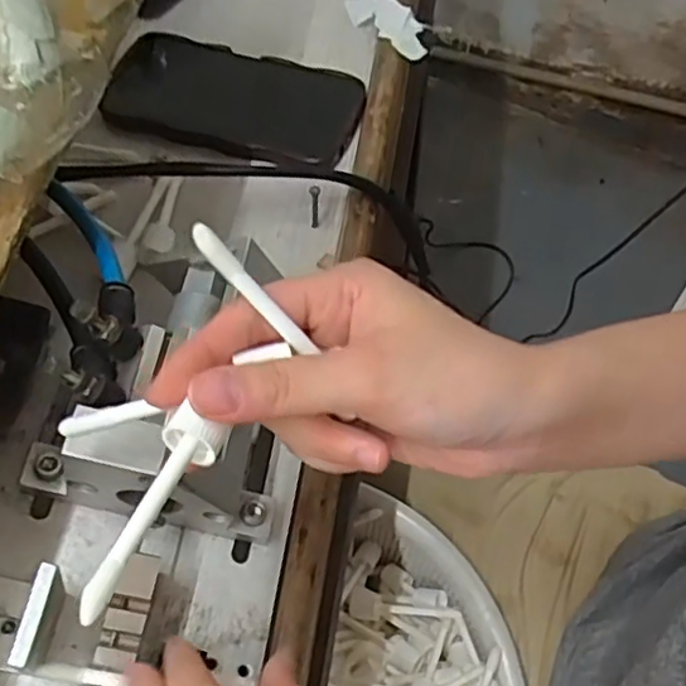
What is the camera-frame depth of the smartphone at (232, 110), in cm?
48.8
